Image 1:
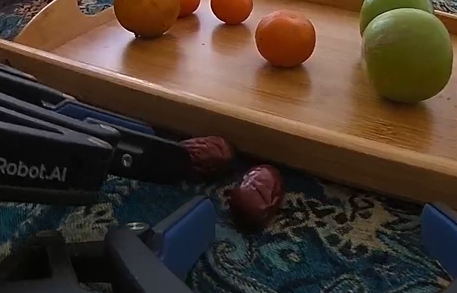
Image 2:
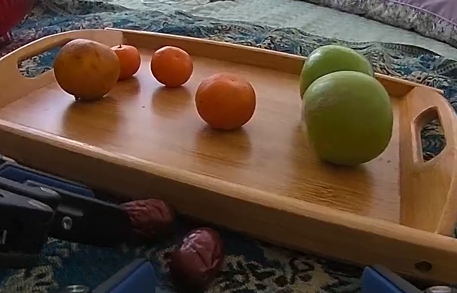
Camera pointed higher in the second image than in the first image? Yes
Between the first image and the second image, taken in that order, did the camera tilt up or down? Up
